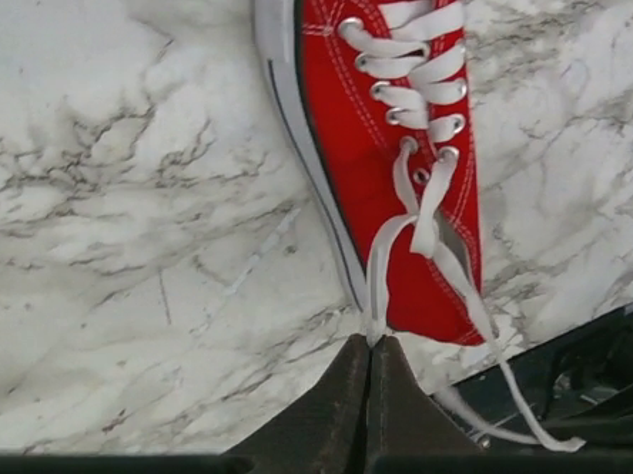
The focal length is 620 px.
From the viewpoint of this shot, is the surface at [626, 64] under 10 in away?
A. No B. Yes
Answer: A
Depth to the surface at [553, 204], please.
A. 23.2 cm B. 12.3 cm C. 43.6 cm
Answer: C
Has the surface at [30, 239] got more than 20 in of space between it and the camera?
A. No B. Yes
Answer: A
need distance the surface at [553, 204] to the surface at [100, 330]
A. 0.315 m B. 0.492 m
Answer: A
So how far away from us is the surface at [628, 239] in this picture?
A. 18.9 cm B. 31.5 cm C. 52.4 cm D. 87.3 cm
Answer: C
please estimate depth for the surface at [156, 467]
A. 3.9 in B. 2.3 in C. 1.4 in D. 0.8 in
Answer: C
